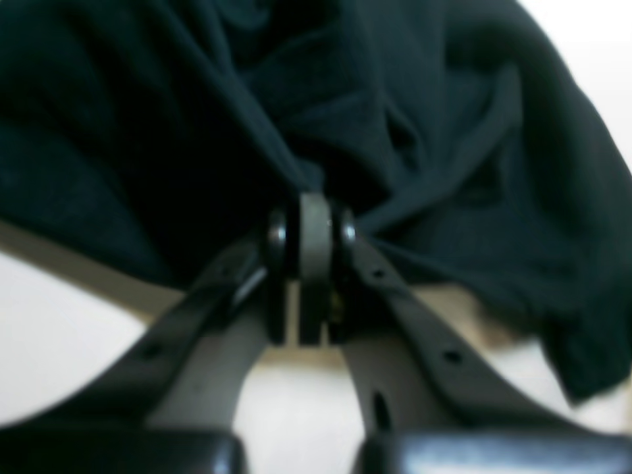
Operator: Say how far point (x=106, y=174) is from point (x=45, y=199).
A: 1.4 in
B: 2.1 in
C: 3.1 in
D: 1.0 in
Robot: D
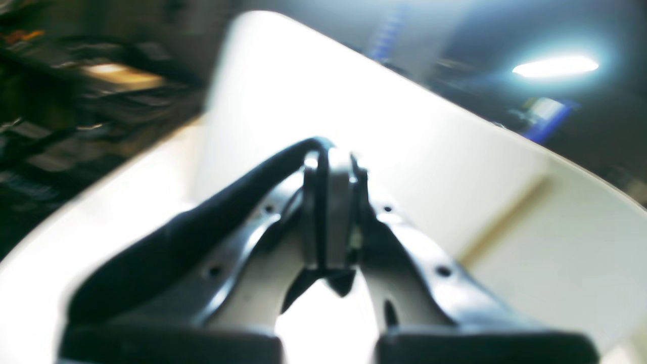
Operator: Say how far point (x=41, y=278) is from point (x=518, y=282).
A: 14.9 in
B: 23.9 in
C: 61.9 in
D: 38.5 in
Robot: D
